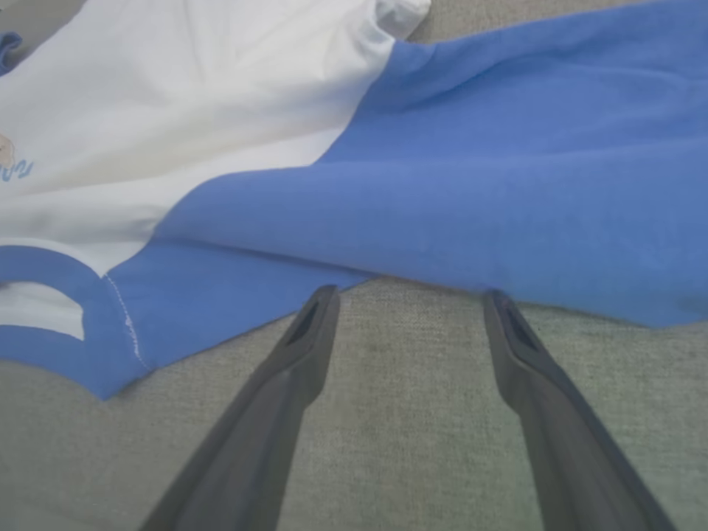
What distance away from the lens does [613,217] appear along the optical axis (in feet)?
0.327

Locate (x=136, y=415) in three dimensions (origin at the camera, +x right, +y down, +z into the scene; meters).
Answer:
(-0.093, 0.065, 0.168)

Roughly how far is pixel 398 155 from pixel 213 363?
11.2 cm

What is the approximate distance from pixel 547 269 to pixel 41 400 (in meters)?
0.241

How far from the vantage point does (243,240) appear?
14.8cm

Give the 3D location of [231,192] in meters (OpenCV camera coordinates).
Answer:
(-0.045, -0.028, 0.145)

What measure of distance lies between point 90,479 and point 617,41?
277 millimetres

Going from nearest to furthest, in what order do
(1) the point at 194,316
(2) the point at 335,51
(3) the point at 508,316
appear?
(3) the point at 508,316, (2) the point at 335,51, (1) the point at 194,316

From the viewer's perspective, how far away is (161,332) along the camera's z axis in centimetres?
16.4

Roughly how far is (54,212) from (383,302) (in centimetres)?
16.0

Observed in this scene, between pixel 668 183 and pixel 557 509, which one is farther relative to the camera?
pixel 668 183

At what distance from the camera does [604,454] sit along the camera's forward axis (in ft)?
0.186

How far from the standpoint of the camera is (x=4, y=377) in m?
0.210

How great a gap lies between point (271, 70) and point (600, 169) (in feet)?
0.421

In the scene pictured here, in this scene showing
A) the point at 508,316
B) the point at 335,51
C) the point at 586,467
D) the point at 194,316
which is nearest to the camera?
the point at 586,467

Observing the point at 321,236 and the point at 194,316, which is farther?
the point at 194,316

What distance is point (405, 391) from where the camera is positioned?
12.6 cm

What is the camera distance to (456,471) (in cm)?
11.5

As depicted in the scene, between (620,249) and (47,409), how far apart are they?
0.847 ft

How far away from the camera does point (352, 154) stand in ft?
0.482

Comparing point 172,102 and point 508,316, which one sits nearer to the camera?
point 508,316

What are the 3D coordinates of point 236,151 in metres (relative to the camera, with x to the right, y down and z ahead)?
(-0.051, -0.050, 0.167)

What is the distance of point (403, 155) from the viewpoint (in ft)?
0.457
